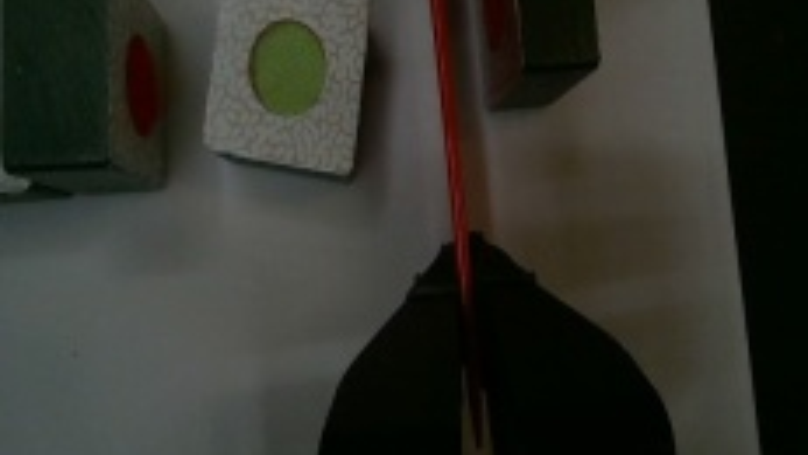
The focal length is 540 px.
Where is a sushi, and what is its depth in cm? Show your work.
Pixel: (292, 71)
Opposite edges: (216, 59), (361, 79)
Apparent size = √((361 - 216)² + (79 - 59)²) = 146 px
Physical size ≈ 3.1 cm
Depth = focal length · physical size / apparent size = 540 · 3.1 / 146 = 11.5 cm
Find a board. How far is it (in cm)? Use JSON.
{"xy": [211, 414], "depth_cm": 13.4}
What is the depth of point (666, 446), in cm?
7.5
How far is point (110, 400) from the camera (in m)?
0.131
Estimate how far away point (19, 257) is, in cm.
13.0
